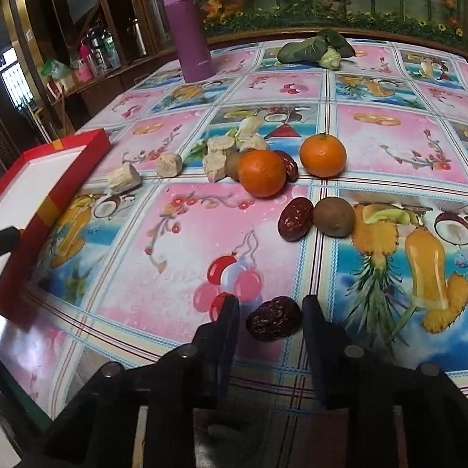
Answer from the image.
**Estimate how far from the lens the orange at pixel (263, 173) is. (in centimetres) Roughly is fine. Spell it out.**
sixteen centimetres

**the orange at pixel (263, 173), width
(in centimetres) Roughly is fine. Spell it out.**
three centimetres

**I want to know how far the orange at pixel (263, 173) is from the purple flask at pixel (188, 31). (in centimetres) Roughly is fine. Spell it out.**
thirty-nine centimetres

